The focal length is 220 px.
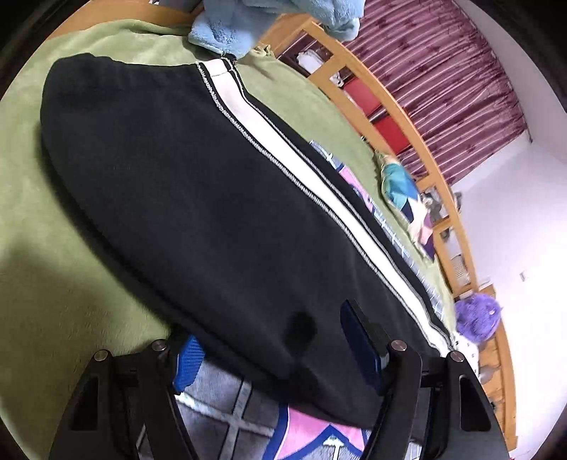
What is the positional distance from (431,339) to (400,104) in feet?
7.08

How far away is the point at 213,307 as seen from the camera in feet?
0.29

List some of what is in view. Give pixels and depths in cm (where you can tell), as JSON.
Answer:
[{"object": "checked blanket", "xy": [227, 421], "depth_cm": 7.2}, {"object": "green bedspread", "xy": [46, 248]}, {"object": "pants", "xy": [198, 198]}]

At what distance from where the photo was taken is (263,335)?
3.93 inches

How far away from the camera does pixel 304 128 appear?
364mm

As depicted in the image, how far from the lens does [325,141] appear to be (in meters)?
0.43

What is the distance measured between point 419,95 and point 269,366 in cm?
244.9

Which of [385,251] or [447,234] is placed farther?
[447,234]

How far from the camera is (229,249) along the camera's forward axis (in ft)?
0.38

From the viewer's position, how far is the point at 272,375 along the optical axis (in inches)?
3.78

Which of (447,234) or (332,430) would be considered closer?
(332,430)

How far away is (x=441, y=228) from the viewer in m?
0.93

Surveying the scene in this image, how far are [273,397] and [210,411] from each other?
1.44 inches

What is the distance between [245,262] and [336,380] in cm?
9.8

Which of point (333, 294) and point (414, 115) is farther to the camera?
point (414, 115)

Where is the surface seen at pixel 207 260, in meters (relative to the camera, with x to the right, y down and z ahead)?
(-0.034, 0.007, 0.100)

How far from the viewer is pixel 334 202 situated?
22.6cm

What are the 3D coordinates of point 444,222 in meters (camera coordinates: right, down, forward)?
(0.861, -0.125, 0.900)
